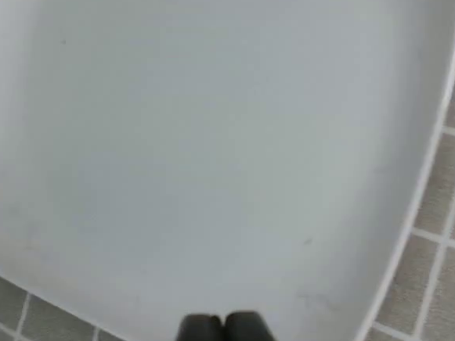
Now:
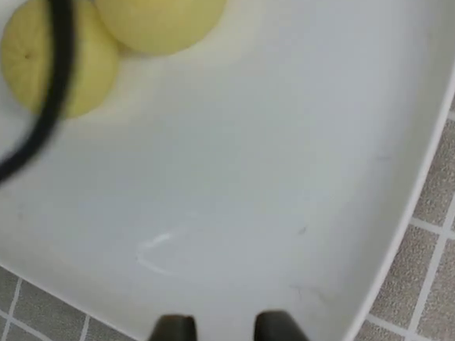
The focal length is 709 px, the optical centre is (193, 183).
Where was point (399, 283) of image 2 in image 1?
[401, 290]
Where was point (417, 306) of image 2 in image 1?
[421, 313]
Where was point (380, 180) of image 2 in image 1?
[381, 192]
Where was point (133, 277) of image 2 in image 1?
[141, 292]
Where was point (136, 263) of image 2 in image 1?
[144, 279]
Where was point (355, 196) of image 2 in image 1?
[358, 208]
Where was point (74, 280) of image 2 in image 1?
[82, 296]
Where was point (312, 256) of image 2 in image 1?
[316, 267]
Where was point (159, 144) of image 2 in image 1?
[166, 163]
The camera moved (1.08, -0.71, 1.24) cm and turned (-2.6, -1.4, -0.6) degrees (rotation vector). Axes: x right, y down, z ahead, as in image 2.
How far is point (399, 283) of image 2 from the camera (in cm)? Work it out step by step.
In image 1: (401, 290)
Lens distortion: small
With the camera's turn undone = (401, 290) rotated by (2.6, 1.4, 0.6) degrees = (418, 260)
Parallax in y = 260 − 283 = -23 px
Pixels from centre = 260 − 183 = 77 px
Depth = (focal length × move down − pixels from centre × move ahead) ÷ parallax = (709 × (-0.71) − 77 × 1.24) ÷ (-23) = (-503.39 − 95.48) ÷ (-23) = -598.87 ÷ (-23) = 26.0 cm
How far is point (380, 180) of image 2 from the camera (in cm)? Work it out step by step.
In image 1: (381, 192)
Lens distortion: small
With the camera's turn undone = (381, 192) rotated by (2.6, 1.4, 0.6) degrees = (400, 162)
Parallax in x = 400 − 380 = 20 px
Pixels from centre = 400 − 193 = 207 px
Depth = (focal length × move right − pixels from centre × move ahead) ÷ parallax = (709 × 1.08 − 207 × 1.24) ÷ 20 = (765.72 − 256.68) ÷ 20 = 509.04 ÷ 20 = 25.5 cm
